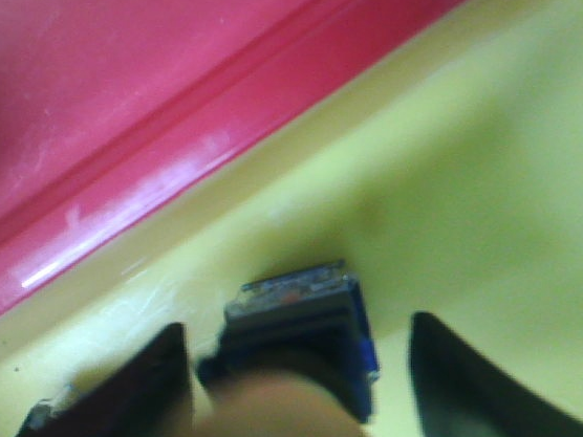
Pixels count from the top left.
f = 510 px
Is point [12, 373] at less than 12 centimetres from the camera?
No.

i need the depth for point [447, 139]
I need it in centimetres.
Somewhere near 15.2 centimetres.

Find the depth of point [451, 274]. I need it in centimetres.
The camera is 15.9 centimetres from point [451, 274].

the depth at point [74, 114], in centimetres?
Roughly 15.7 centimetres from the viewpoint.

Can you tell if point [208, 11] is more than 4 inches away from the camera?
Yes.

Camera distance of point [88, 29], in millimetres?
154 millimetres from the camera.

